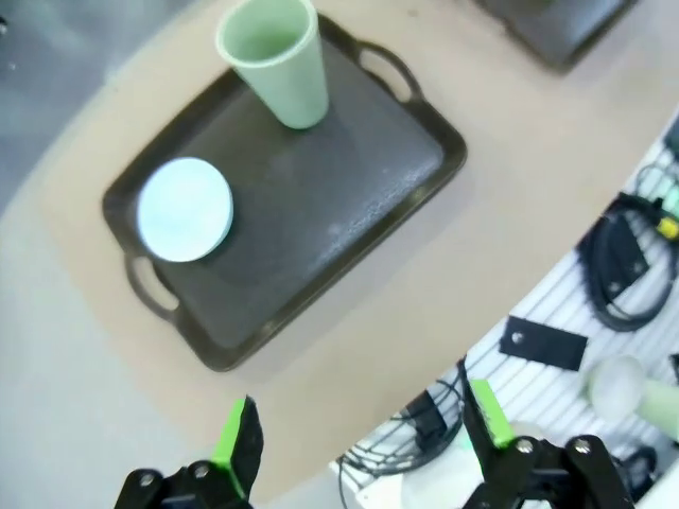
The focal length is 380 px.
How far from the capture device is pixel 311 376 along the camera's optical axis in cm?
42.2

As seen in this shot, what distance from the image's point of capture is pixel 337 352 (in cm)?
42.3

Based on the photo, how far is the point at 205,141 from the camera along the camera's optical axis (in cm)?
41.8

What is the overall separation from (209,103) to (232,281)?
0.700 ft

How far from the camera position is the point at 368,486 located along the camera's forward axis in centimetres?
50.0

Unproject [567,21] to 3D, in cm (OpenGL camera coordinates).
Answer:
(34.9, 35.9, -41.5)

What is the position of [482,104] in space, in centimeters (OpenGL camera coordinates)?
(18.9, 20.0, -43.3)

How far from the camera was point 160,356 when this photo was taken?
416 millimetres

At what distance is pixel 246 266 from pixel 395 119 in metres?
0.240

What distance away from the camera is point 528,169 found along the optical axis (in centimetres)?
43.2

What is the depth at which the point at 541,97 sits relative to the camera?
0.433 meters

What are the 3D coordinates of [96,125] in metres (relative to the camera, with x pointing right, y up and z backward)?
(-0.316, 0.183, -0.424)

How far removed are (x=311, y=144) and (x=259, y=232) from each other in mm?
116

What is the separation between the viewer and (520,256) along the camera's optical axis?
42.7cm

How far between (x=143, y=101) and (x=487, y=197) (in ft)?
1.470

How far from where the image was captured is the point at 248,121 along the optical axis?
1.380 ft

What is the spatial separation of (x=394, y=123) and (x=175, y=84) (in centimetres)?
28.0

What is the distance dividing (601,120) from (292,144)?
0.441 m
